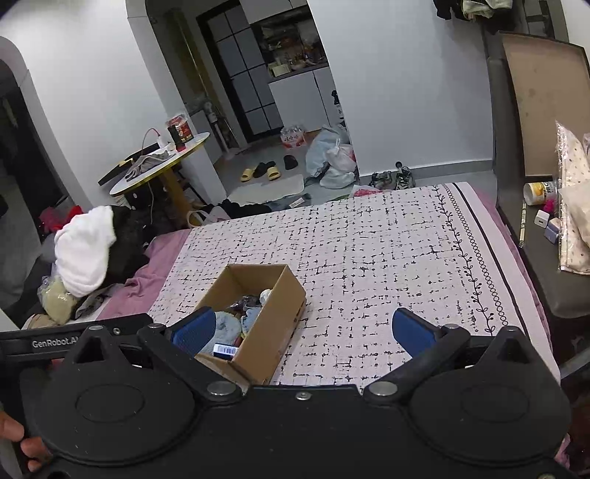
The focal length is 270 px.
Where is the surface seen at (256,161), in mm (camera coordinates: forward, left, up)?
(2746, 484, 855)

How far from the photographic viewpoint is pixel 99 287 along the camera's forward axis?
78.2 cm

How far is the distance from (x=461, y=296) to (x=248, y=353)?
1.188 feet

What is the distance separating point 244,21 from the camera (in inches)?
93.72

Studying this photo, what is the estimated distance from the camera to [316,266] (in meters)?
0.604

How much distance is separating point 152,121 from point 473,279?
203.6 centimetres

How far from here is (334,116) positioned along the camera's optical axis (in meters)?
2.573

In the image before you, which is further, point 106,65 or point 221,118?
point 221,118

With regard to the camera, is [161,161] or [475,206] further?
[161,161]

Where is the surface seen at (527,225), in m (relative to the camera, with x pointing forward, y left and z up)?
(0.498, -0.539, 0.043)

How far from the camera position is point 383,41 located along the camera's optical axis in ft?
3.667

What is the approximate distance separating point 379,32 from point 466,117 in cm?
68.8

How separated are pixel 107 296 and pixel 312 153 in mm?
1554

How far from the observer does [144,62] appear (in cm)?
133.1

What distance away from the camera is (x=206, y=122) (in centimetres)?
290.3

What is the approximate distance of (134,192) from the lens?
4.951 ft

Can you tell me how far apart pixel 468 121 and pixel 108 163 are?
2.333 m

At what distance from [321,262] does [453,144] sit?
1343mm

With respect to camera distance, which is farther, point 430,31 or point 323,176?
point 323,176

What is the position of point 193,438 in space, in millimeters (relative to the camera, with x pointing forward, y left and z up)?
(40, 21, -37)

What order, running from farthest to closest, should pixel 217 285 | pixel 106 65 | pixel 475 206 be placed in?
pixel 106 65, pixel 475 206, pixel 217 285

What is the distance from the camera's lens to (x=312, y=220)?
0.747 m

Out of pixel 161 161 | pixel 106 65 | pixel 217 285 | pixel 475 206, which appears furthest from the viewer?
pixel 106 65
